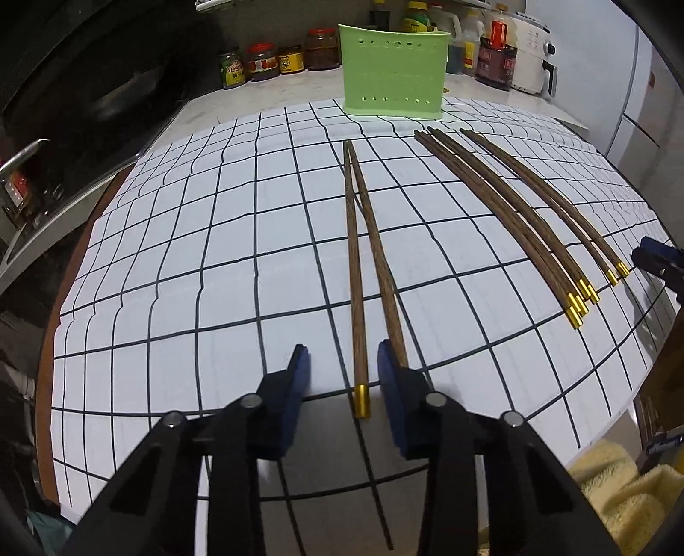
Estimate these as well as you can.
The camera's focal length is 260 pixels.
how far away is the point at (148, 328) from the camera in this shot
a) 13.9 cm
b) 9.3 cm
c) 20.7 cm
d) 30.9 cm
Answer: a)
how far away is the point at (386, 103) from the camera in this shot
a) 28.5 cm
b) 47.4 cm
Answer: a)
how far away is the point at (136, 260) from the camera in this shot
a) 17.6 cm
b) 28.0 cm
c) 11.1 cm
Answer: a)
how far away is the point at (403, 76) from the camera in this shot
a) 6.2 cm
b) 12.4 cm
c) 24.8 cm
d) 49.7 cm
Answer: c)
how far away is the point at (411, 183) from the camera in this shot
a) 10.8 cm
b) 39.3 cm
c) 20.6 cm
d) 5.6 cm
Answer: c)
